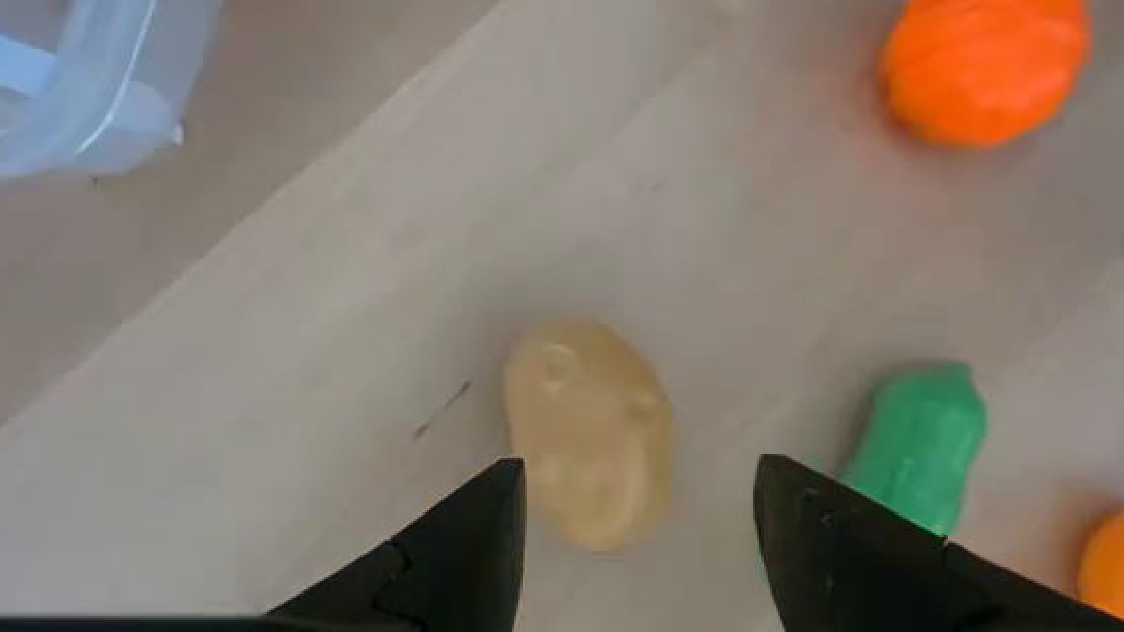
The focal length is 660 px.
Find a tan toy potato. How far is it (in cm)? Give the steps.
Location: (588, 404)
Edges: (555, 322), (631, 538)
Span in pixels = √((631 - 555)² + (538 - 322)²) = 229 px
Actual span ≈ 5.7 cm
Distance from the camera = focal length × actual span / span in pixels = 660 × 5.7 / 229 = 16.4 cm
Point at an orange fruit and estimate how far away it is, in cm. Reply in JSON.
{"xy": [985, 57], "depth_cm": 17.3}
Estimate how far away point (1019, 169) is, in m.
0.211
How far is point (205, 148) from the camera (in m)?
0.170
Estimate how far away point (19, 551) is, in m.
0.165
